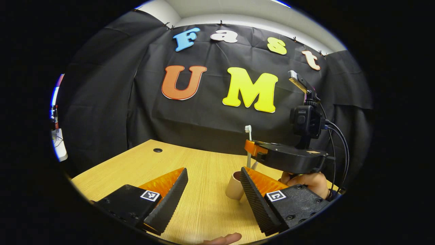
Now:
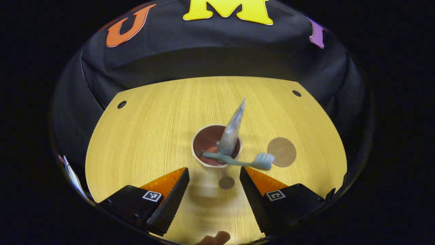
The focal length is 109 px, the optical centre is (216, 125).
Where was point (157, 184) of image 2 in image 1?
on the gripper
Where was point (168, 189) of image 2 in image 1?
on the gripper
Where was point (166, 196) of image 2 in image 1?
on the gripper
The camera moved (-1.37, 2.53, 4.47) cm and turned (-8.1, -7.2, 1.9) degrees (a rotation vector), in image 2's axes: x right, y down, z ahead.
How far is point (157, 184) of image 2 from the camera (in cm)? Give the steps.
In image 1: it moves with the camera, so can't triangulate
Depth ≈ 8.7 cm
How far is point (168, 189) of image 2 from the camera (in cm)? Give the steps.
In image 1: it moves with the camera, so can't triangulate
Depth ≈ 8.3 cm
